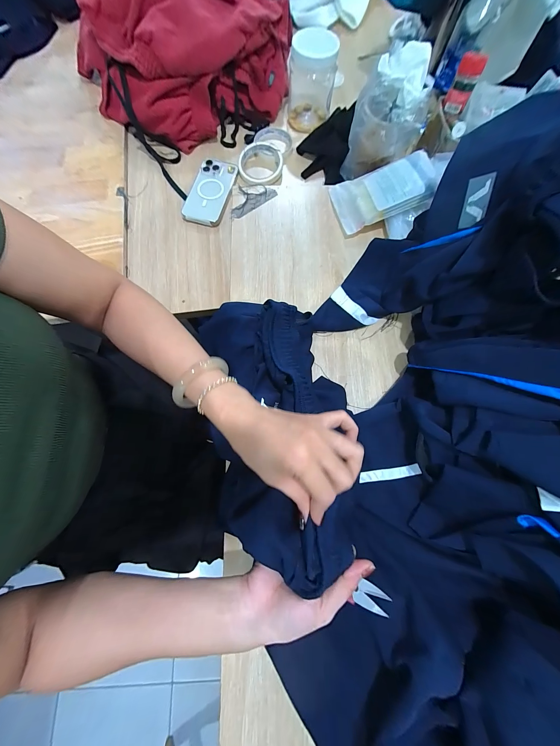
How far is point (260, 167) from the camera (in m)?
0.532
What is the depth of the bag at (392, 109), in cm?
43.0
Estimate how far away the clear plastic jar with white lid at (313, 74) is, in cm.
54.0
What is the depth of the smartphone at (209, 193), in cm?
53.0
